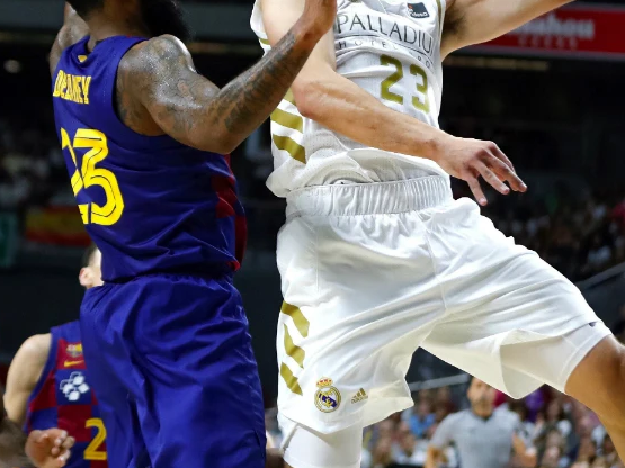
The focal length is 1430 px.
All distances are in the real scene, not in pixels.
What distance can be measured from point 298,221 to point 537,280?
720mm

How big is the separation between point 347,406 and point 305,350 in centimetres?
20

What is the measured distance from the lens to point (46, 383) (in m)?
6.06

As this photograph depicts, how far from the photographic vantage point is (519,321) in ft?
13.5

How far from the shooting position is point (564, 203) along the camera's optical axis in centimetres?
1833

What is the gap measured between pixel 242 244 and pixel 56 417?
2554 millimetres

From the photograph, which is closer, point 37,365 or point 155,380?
point 155,380

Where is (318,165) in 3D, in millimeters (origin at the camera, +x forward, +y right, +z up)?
(4229, 16, 201)

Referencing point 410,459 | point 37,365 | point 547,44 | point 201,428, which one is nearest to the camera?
point 201,428

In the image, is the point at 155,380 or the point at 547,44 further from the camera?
the point at 547,44

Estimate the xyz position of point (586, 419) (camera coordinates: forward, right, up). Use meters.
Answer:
(12.06, 2.27, -1.54)

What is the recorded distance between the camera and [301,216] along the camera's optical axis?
4.29 metres

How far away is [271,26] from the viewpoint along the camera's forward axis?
4095mm

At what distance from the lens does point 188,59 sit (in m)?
3.46

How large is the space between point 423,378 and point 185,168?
1088 centimetres

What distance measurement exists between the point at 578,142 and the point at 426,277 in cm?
1707

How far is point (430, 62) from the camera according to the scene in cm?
440

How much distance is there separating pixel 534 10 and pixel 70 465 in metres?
2.63

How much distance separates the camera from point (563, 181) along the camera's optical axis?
19628 mm

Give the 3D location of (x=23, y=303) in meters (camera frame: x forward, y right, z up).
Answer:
(20.76, -4.21, -1.01)

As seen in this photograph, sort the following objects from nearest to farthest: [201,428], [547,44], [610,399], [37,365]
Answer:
1. [201,428]
2. [610,399]
3. [37,365]
4. [547,44]

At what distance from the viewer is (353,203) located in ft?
13.8
